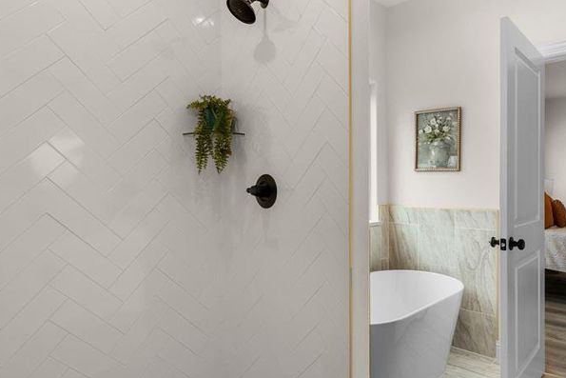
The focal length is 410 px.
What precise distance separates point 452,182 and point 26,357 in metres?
2.58

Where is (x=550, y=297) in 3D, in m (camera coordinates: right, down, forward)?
(2.85, 1.16, 4.05)

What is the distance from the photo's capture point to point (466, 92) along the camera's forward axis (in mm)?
2756

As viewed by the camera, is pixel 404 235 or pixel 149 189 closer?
pixel 149 189

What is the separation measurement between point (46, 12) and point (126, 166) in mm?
585

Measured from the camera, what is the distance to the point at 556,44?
227cm

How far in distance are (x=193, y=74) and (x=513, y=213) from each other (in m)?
1.67

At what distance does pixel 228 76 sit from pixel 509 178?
143 centimetres

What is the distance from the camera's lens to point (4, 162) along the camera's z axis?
4.68 ft

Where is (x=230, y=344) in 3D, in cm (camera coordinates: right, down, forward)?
(-23, 72, 195)

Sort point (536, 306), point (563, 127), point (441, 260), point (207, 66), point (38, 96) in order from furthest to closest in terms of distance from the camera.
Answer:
point (563, 127), point (441, 260), point (536, 306), point (207, 66), point (38, 96)

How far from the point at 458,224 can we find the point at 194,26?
2160mm

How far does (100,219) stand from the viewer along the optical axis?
63.8 inches

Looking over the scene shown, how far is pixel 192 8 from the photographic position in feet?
6.09

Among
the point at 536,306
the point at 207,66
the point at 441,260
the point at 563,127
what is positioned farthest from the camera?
the point at 563,127

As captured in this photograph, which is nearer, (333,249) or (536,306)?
(333,249)

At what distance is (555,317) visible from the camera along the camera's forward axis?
344 centimetres

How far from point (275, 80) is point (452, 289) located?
73.3 inches

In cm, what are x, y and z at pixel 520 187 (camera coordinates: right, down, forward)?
(126, -1, 202)

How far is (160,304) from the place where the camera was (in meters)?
1.79

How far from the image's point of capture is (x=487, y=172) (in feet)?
8.74

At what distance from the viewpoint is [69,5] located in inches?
60.2

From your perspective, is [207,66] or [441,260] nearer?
[207,66]
